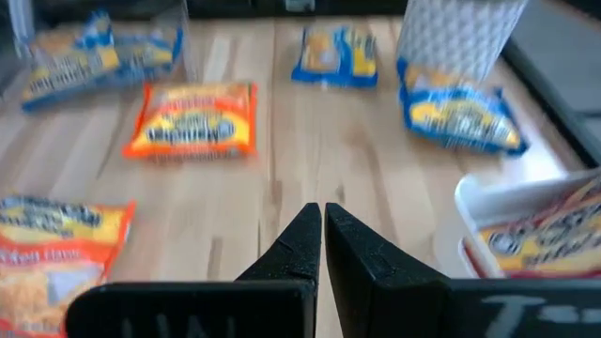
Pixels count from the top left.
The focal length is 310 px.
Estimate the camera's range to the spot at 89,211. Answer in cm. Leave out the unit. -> 27.8
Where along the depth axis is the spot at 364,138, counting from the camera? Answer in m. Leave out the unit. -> 0.366
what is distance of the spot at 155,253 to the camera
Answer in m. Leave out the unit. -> 0.277
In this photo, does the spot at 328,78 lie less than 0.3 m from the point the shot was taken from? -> No.
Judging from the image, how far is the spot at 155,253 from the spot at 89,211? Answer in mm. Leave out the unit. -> 72
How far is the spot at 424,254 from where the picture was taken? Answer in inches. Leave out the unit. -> 10.9
